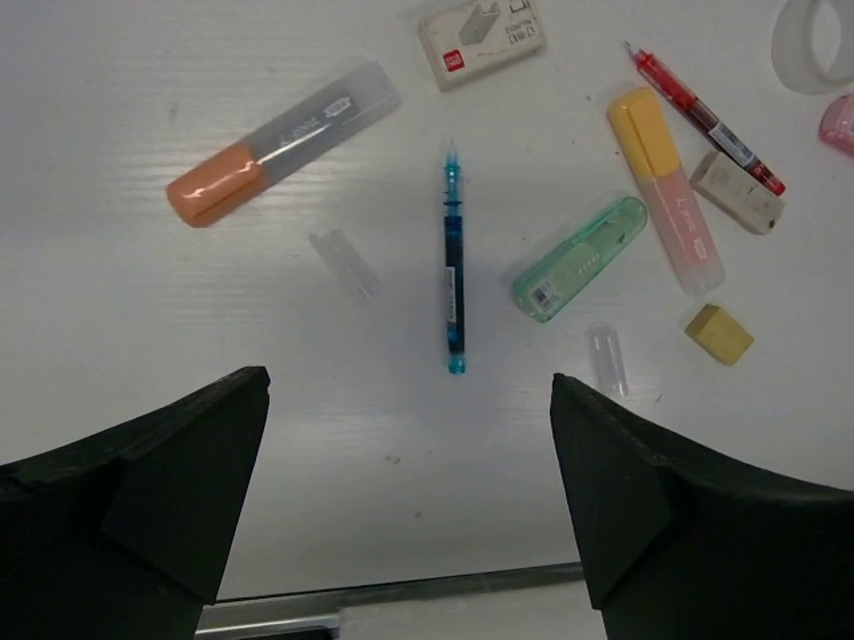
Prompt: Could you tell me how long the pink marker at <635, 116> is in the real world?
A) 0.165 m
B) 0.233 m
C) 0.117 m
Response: C) 0.117 m

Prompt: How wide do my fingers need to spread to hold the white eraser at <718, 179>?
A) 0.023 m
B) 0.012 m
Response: A) 0.023 m

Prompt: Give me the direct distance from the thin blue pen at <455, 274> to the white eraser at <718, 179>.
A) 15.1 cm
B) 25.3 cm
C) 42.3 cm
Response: A) 15.1 cm

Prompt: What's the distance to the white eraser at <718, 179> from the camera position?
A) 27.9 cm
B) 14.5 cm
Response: A) 27.9 cm

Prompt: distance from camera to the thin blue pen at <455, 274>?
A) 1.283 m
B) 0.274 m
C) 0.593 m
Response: B) 0.274 m

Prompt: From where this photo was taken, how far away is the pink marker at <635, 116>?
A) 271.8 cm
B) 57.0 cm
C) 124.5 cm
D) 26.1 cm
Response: D) 26.1 cm

